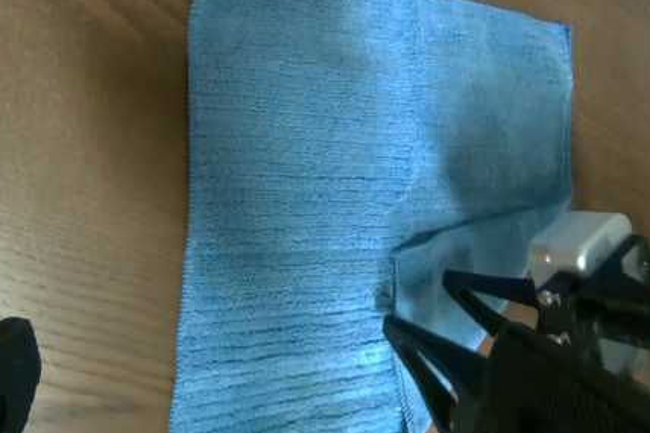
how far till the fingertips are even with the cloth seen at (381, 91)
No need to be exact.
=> ~23 centimeters.
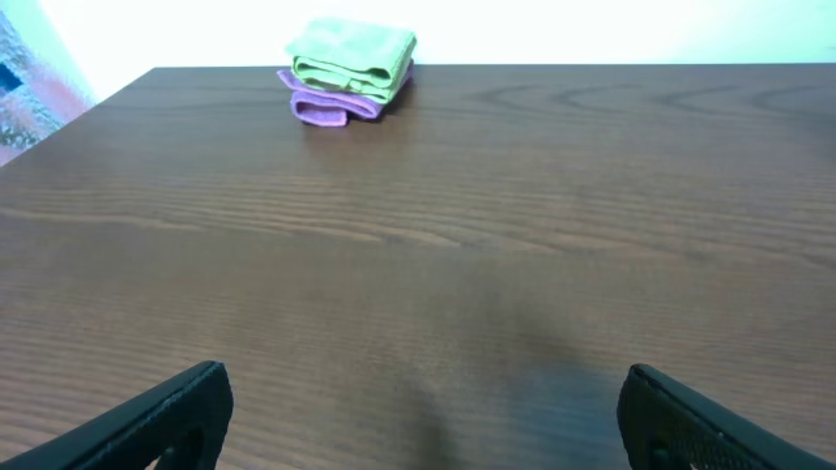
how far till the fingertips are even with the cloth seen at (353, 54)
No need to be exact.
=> ~42 centimeters.
